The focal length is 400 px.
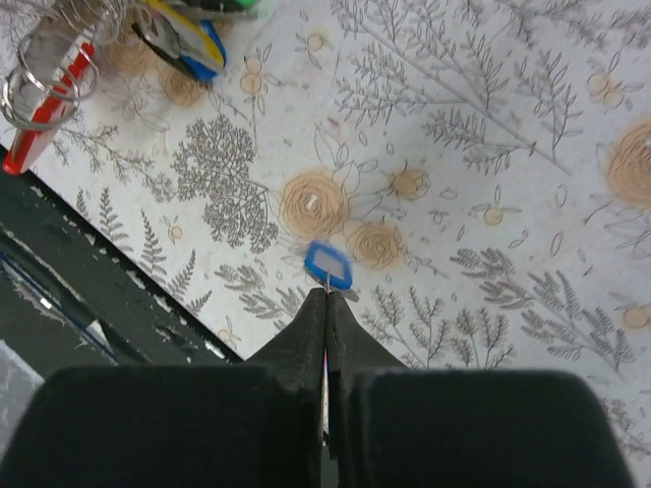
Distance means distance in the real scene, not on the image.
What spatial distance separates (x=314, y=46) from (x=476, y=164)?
10.5 centimetres

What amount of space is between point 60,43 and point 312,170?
0.126m

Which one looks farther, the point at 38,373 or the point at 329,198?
the point at 38,373

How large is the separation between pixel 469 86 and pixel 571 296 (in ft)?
0.395

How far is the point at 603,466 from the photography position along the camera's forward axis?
2.9 centimetres

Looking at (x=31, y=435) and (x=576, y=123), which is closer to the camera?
(x=31, y=435)

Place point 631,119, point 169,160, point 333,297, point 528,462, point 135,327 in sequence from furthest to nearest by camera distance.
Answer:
1. point 135,327
2. point 169,160
3. point 631,119
4. point 333,297
5. point 528,462

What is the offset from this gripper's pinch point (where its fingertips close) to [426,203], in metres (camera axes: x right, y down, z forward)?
(0.053, -0.043, 0.064)

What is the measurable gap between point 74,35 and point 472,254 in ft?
0.699

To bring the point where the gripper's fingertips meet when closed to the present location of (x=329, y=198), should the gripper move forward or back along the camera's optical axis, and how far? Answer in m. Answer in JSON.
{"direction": "forward", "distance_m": 0.076}

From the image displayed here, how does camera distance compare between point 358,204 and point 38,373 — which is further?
point 38,373

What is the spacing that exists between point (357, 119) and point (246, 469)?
0.667 ft

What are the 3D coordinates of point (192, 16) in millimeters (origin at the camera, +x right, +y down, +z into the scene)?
(-71, -121, 206)

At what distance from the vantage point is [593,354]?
0.210 m

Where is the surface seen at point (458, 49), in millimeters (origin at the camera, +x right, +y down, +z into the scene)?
(64, -99, 196)

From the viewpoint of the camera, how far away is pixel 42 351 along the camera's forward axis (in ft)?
0.945

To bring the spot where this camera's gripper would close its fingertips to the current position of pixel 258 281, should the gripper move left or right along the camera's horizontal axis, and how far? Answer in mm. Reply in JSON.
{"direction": "left", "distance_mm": 42}

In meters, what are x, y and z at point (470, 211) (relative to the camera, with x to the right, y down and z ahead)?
(0.074, -0.019, 0.210)

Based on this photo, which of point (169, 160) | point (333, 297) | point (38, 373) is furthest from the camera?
point (38, 373)

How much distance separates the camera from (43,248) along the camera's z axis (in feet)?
0.902

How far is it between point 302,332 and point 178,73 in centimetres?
19.6

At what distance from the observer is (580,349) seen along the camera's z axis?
0.211 meters

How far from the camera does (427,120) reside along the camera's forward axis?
8.08 inches

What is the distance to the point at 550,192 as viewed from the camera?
19.9 cm

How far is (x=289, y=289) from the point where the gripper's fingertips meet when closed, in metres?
0.095

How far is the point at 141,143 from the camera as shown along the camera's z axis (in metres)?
0.243

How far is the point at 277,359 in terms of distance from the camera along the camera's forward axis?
0.081 meters
